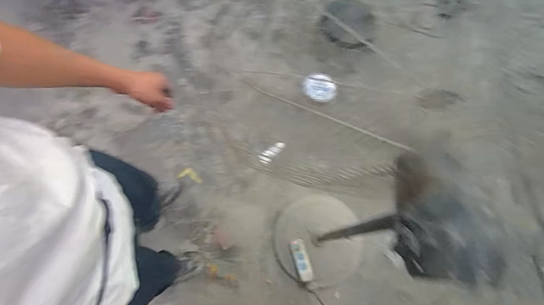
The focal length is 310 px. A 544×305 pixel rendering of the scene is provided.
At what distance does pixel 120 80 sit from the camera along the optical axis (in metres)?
0.561

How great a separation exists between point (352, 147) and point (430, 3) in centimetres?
106.3

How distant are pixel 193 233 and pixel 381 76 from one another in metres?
1.307

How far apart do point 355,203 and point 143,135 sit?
1081mm

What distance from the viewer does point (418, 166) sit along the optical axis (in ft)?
1.443

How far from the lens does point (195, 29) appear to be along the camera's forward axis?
1728 mm

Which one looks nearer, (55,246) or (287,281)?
(55,246)

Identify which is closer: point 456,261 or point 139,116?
point 456,261

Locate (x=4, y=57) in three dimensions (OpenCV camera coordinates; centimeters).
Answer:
(-35.0, -12.5, 40.2)

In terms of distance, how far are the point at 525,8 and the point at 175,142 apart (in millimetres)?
2035

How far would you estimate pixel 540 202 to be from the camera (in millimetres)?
1518

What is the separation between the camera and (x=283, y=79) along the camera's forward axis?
67.42 inches

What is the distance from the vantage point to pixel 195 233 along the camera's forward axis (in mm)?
1418

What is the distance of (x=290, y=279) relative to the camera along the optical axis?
53.52 inches

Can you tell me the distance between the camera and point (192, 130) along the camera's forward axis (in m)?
1.563

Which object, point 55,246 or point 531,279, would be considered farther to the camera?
point 531,279

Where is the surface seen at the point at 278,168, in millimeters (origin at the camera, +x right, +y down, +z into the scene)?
(34, 81, 1545)

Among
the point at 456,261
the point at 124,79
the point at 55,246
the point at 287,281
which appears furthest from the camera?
the point at 287,281

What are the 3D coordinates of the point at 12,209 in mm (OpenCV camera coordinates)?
(-242, 53, 285)

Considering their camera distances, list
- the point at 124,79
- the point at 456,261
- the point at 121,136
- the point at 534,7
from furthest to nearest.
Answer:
1. the point at 534,7
2. the point at 121,136
3. the point at 124,79
4. the point at 456,261

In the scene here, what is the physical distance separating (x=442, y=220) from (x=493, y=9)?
75.36 inches

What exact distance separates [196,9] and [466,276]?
1815mm

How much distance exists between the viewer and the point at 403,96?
67.58 inches
